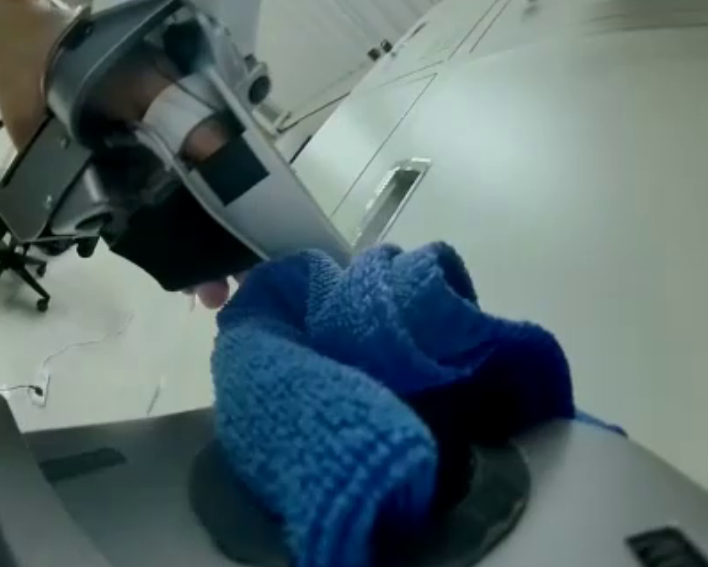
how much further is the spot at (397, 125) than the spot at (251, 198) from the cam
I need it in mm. 155
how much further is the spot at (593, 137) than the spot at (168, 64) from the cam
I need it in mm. 27
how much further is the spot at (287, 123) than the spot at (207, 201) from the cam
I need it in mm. 4147
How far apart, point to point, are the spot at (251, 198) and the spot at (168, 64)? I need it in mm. 59
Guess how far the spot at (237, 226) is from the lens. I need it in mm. 88
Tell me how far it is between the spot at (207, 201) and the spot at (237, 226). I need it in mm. 13
